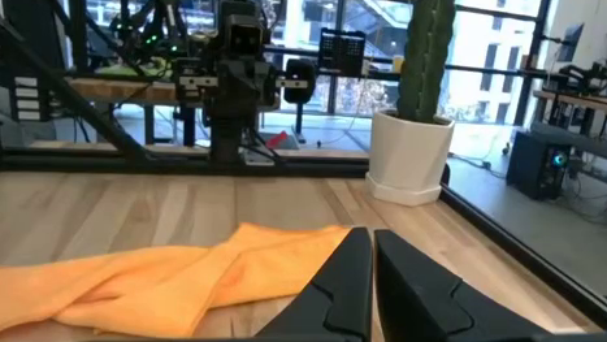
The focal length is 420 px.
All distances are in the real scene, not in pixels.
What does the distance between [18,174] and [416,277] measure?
753 millimetres

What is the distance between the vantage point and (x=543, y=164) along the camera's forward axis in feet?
10.990

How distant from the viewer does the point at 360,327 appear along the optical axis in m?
0.059

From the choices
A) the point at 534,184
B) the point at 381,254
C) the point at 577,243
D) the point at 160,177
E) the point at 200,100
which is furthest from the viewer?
the point at 534,184

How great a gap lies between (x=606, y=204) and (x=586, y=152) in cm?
58.2

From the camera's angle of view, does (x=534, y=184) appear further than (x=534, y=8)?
No

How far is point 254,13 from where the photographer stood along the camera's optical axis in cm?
60.7

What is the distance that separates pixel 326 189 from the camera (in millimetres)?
735

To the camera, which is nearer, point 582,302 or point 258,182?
point 582,302

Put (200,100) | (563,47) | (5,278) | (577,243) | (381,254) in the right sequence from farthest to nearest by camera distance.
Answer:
(563,47) → (577,243) → (200,100) → (5,278) → (381,254)

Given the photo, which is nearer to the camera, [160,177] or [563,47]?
[160,177]

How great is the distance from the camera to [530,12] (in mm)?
4532

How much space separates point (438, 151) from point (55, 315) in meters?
0.542

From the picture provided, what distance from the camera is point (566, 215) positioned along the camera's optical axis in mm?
3173

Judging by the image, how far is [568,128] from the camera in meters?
3.600

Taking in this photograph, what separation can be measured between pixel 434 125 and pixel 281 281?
35.9 centimetres

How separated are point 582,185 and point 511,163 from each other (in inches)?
31.29

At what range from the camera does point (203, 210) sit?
610 mm

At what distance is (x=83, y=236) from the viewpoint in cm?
51.0

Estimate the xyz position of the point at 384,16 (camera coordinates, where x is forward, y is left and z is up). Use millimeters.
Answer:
(4297, -830, 1584)

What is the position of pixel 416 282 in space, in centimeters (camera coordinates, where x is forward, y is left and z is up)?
(7.3, -2.0, -2.0)

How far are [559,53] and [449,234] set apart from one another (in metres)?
4.462

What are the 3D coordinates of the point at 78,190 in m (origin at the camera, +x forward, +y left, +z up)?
(0.642, 0.325, -0.029)
